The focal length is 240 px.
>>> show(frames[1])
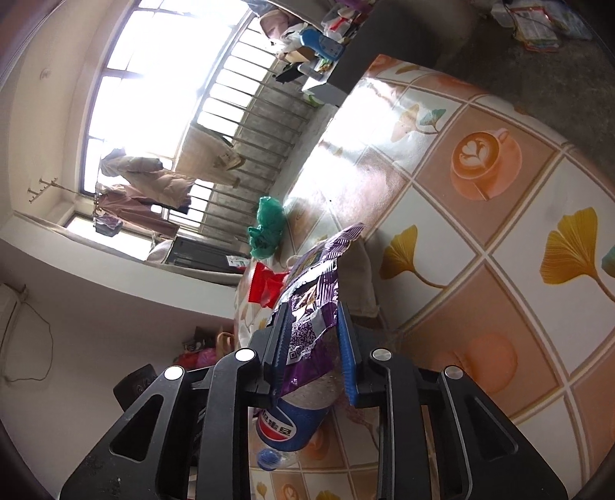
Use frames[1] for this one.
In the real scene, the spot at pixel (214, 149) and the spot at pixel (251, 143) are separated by 37.8 centimeters, point to point.
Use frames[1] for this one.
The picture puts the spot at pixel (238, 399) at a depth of 5.9 centimeters.
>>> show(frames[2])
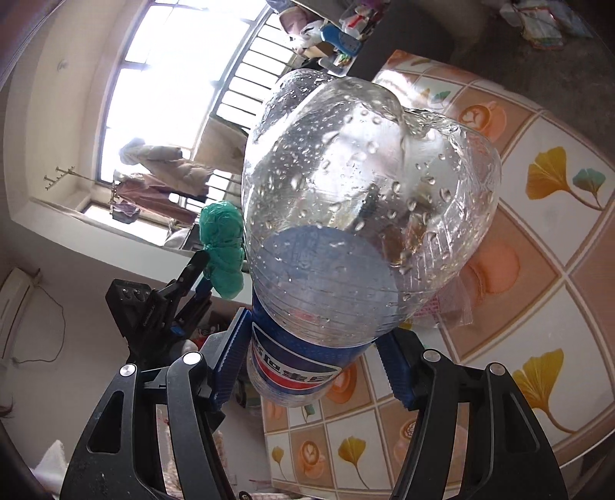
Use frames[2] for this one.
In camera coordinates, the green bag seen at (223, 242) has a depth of 24.9 centimeters.
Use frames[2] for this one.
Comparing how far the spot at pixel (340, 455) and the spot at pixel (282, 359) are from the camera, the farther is the spot at pixel (340, 455).
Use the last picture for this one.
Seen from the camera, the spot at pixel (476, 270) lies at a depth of 15.4 centimeters.
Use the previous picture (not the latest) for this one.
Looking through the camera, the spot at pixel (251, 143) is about 210.4 centimeters away.
